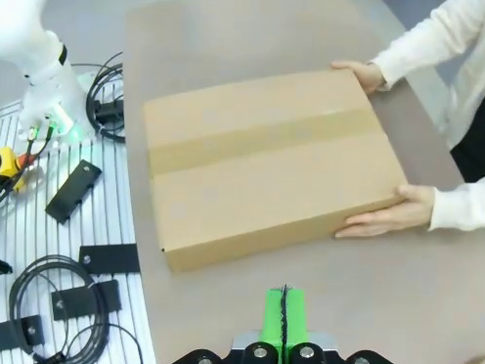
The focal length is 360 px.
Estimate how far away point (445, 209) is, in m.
0.477
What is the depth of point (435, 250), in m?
0.549
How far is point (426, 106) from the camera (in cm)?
182.2
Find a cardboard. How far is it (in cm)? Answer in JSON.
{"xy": [263, 163], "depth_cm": 47.8}
